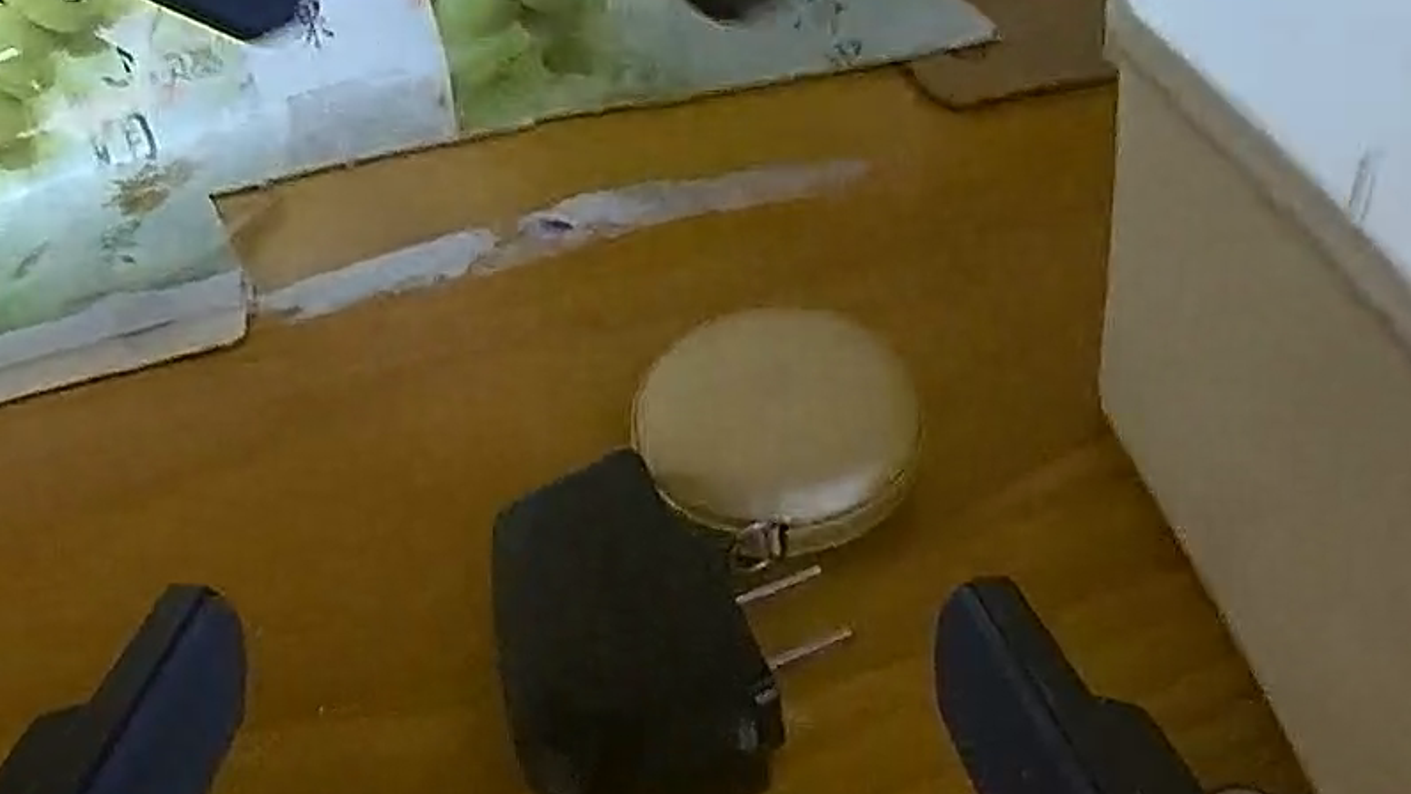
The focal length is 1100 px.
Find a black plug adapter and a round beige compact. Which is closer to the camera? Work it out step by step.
Black plug adapter: pixel (630, 674), depth: about 14.7 cm
Round beige compact: pixel (777, 426), depth: about 18.7 cm
Depths: 14.7 < 18.7
Closer to the camera: black plug adapter
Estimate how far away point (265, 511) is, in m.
0.211
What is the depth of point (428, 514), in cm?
20.4
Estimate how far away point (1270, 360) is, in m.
0.125
